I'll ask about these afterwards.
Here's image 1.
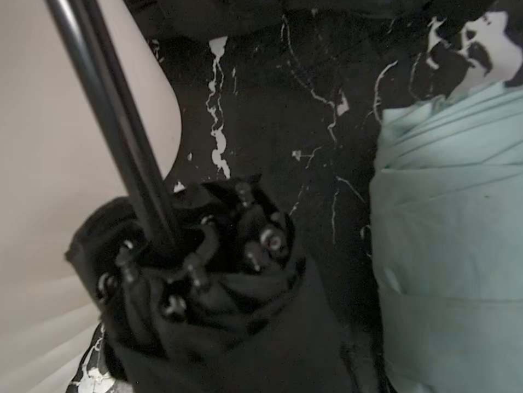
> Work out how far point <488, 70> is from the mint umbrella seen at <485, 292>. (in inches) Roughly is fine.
4 inches
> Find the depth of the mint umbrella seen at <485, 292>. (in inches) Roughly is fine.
5 inches
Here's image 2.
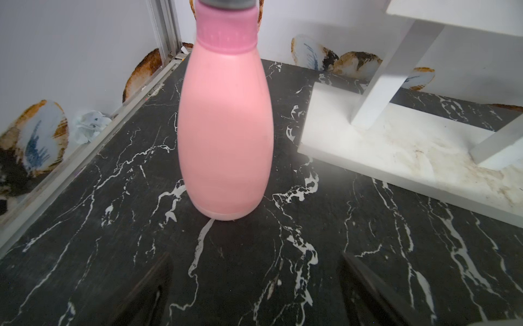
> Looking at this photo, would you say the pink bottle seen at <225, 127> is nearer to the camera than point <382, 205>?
yep
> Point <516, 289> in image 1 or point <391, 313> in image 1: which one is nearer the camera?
point <516, 289> in image 1
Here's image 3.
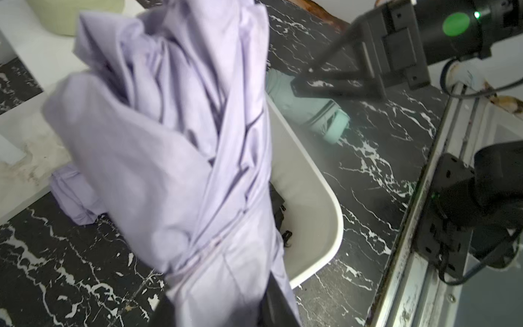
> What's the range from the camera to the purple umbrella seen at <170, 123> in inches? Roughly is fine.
3 inches
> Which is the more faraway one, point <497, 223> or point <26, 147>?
point <497, 223>
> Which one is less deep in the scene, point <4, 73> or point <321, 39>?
point <4, 73>
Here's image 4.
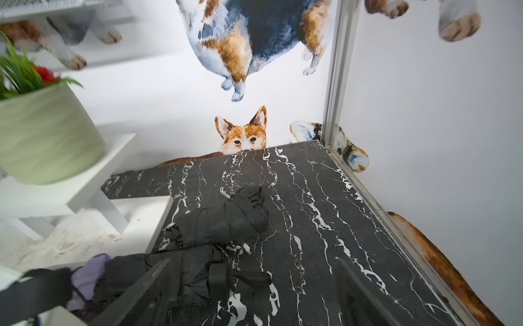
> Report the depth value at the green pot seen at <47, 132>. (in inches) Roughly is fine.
8 inches
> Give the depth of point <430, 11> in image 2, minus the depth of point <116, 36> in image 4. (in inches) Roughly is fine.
-11 inches
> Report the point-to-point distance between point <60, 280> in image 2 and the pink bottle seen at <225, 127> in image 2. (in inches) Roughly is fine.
7 inches
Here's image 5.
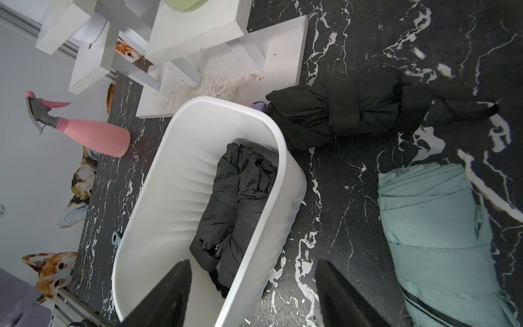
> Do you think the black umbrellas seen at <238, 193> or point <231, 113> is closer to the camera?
point <231, 113>
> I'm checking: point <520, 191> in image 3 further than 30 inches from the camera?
nope
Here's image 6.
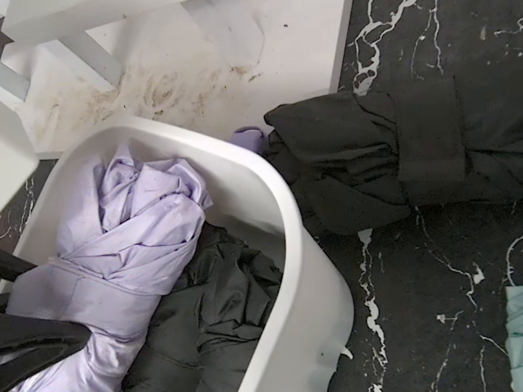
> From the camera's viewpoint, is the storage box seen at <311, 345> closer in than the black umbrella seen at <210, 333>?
yep
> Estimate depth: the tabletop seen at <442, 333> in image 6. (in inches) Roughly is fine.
10 inches
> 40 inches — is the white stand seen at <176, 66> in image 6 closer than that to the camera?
yep
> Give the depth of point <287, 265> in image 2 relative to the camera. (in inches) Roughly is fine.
6 inches
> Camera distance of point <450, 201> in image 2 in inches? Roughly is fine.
8 inches
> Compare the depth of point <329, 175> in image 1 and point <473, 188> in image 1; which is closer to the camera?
point <473, 188> in image 1
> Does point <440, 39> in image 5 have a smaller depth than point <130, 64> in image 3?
nope
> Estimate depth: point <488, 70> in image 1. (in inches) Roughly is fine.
7 inches
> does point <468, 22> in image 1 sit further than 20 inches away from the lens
nope
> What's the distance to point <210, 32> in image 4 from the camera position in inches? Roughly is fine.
16 inches
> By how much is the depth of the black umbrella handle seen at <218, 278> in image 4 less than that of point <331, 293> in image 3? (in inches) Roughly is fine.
6 inches
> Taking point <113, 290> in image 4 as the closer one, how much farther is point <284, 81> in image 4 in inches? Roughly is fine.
10 inches
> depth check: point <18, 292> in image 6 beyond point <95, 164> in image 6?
nope
